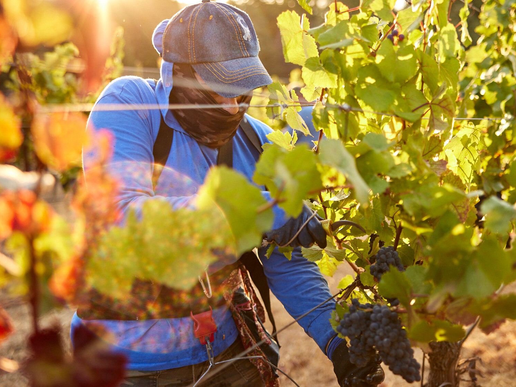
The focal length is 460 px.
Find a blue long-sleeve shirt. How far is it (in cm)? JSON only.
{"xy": [181, 194], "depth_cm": 109.8}
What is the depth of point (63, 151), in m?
0.46
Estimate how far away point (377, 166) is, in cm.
66.9
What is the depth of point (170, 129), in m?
1.14
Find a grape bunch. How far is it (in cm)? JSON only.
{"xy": [378, 339], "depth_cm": 72.2}
